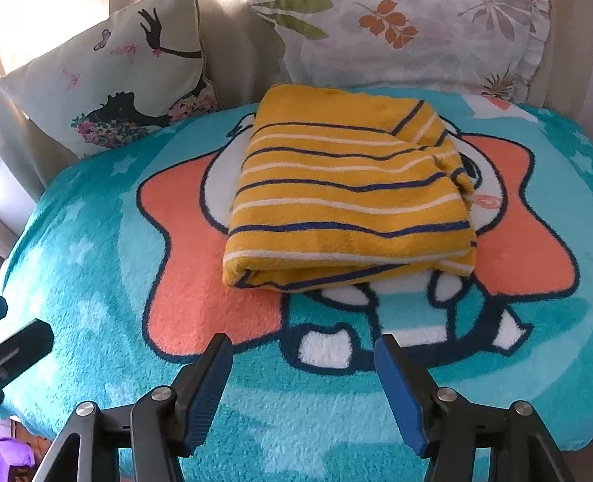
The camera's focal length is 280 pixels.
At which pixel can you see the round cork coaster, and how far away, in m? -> No round cork coaster in this image
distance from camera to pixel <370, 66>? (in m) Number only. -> 0.357
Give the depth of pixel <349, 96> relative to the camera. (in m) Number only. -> 0.294
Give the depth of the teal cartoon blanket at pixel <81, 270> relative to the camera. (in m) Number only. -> 0.282
